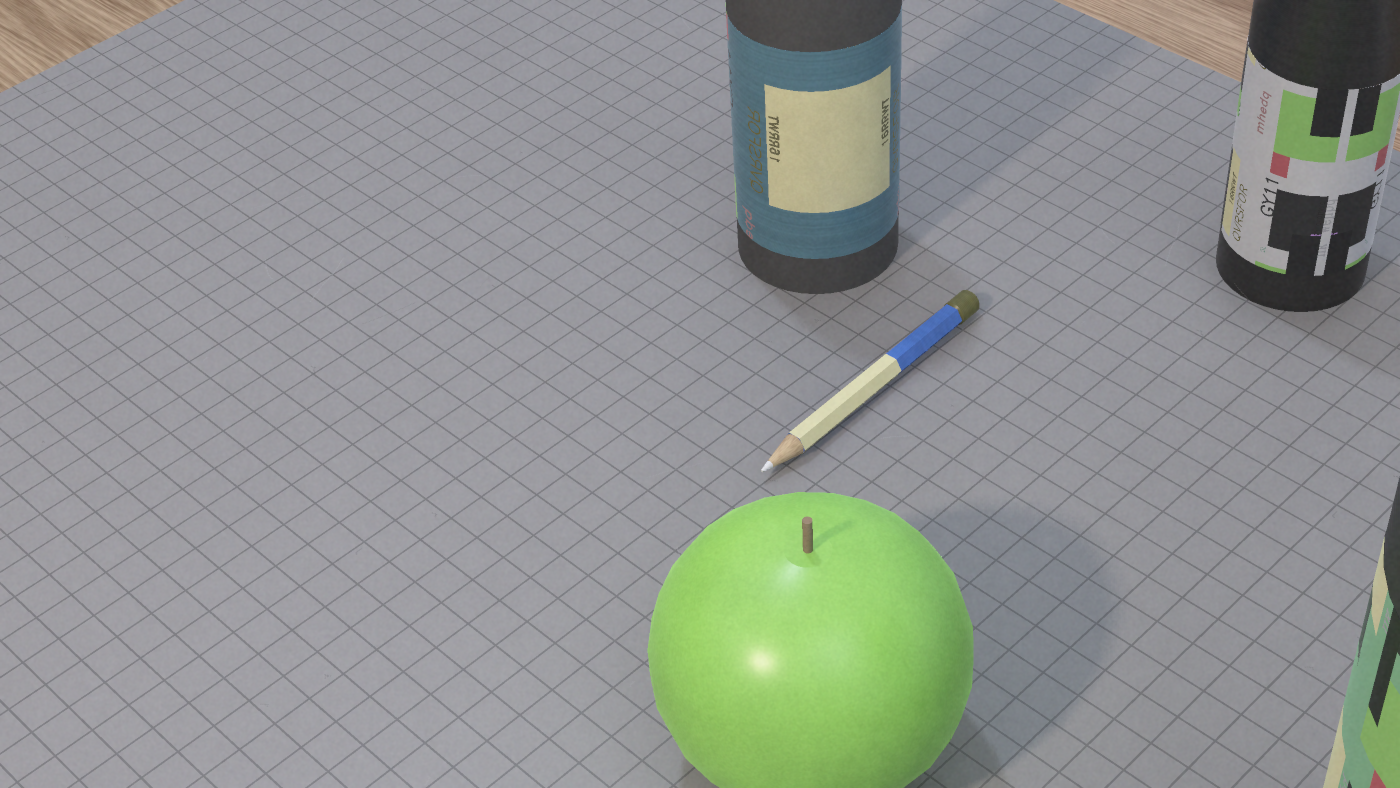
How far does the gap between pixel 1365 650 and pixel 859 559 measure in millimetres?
137

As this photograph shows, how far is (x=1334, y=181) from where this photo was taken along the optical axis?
640mm

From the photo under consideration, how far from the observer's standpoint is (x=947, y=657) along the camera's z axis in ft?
1.66

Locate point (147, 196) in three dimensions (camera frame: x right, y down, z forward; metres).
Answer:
(-0.197, -0.071, 0.753)

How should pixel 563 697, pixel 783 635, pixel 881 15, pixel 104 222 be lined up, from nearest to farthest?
pixel 783 635 → pixel 563 697 → pixel 881 15 → pixel 104 222

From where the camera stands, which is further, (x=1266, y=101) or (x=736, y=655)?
(x=1266, y=101)

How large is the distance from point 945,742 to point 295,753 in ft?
0.57

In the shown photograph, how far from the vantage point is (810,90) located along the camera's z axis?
2.098 ft

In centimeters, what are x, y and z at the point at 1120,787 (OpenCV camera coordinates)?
(10.8, 10.1, 54.3)

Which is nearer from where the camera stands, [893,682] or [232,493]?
[893,682]

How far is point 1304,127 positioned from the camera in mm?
629

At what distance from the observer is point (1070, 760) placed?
550 millimetres

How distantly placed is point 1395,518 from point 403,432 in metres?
0.35

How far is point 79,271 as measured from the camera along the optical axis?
0.72 meters

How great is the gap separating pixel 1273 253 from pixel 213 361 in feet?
1.12

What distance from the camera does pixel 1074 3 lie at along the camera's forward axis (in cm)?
211.5

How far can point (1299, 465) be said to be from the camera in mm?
625

